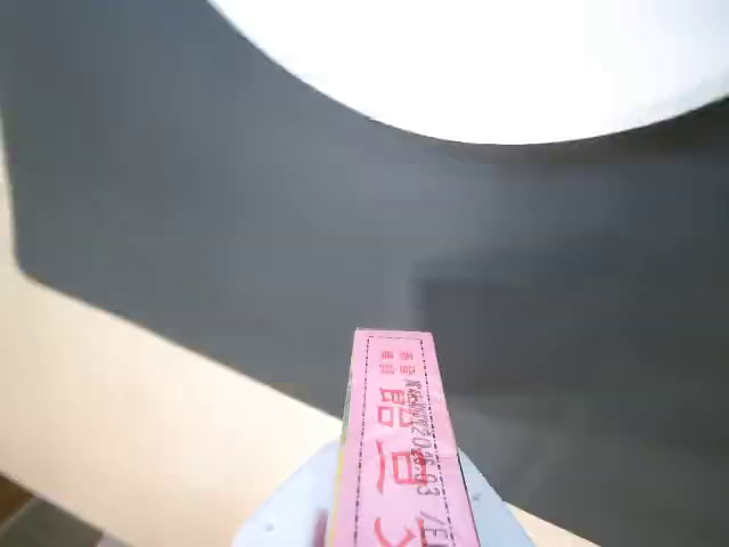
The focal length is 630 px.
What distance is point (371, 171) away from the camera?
6.82 inches

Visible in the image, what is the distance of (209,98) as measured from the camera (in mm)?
175

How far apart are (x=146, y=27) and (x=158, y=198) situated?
60 millimetres

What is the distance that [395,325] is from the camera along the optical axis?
196 millimetres

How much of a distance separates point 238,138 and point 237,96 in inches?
0.53

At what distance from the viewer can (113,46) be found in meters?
0.17

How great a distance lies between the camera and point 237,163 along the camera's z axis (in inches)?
7.21

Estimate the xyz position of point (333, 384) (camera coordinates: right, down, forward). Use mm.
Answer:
(-27, 40, 216)

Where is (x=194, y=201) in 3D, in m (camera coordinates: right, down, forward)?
(-0.071, -0.023, 0.194)

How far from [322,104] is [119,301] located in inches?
4.94

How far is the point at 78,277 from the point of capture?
0.752 ft

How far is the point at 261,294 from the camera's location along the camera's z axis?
0.672 feet

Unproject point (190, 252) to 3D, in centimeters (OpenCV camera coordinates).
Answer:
(-7.6, -0.6, 20.5)

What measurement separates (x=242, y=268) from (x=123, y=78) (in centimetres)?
7.9

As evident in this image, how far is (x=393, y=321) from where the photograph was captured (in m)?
0.20

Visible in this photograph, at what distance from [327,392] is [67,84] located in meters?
0.15

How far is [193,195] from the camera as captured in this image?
19.3cm

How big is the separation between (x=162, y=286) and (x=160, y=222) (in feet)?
0.09
